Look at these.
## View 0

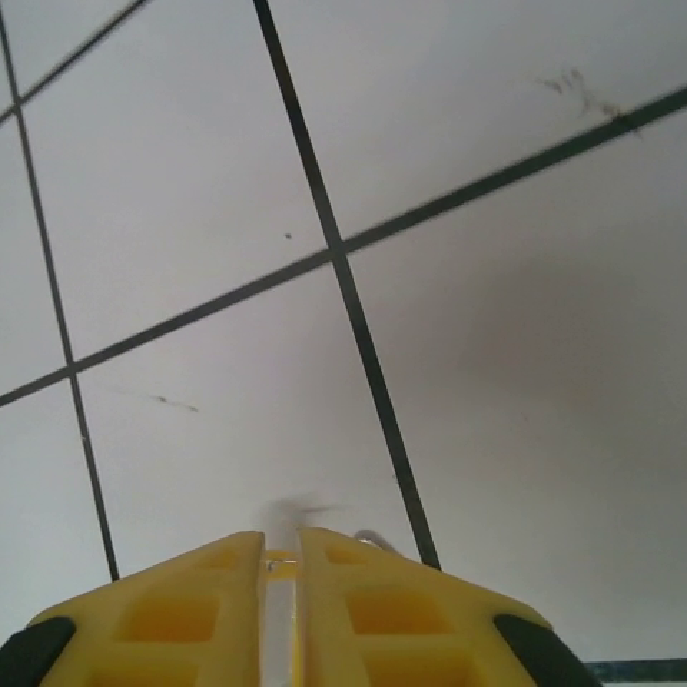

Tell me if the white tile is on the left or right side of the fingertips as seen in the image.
Left.
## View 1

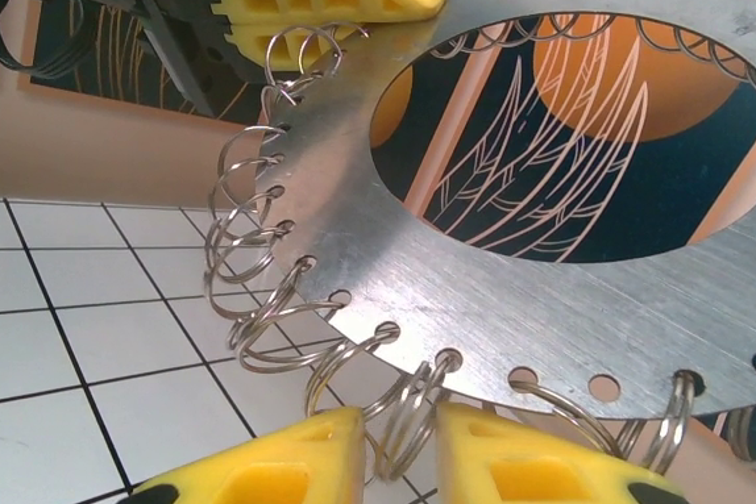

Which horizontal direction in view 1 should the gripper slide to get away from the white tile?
Right.
